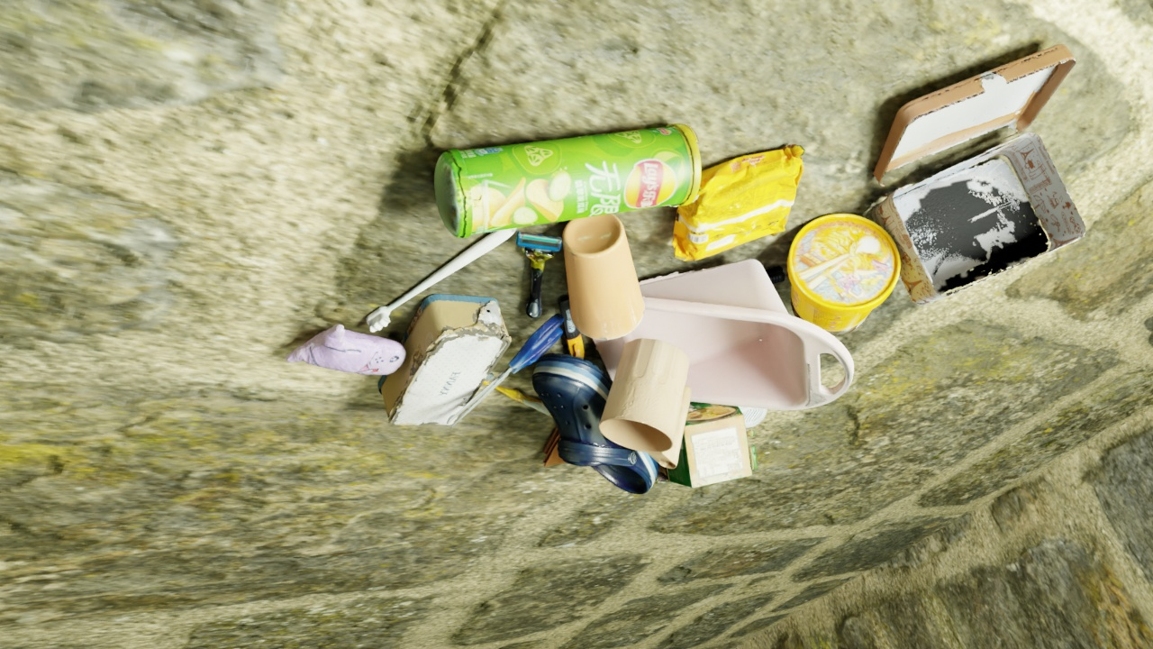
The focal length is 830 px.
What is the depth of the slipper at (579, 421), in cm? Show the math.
Edge pixels: (550, 353), (629, 491)
Actual size parallel to the image plane ≈ 19.2 cm
Apparent size = √((629 − 550)² + (491 − 353)²) = 159 px
Distance = focal length × actual size / apparent size = 830 × 19.2 / 159 = 100.2 cm
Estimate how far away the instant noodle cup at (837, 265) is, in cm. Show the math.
Edge pixels: (841, 213), (841, 332)
Actual size parallel to the image plane ≈ 13.7 cm
Apparent size = 332 − 213 = 119 px
Distance = focal length × actual size / apparent size = 830 × 13.7 / 119 = 95.6 cm
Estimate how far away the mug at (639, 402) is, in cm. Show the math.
Edge pixels: (669, 343), (636, 450)
Actual size parallel to the image plane ≈ 12.7 cm
Apparent size = √((669 − 636)² + (450 − 343)²) = 112 px
Distance = focal length × actual size / apparent size = 830 × 12.7 / 112 = 94.1 cm
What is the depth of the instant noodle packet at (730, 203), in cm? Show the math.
Edge pixels: (676, 257), (802, 147)
Actual size parallel to the image plane ≈ 16.5 cm
Apparent size = √((802 − 676)² + (257 − 147)²) = 167 px
Distance = focal length × actual size / apparent size = 830 × 16.5 / 167 = 82.0 cm
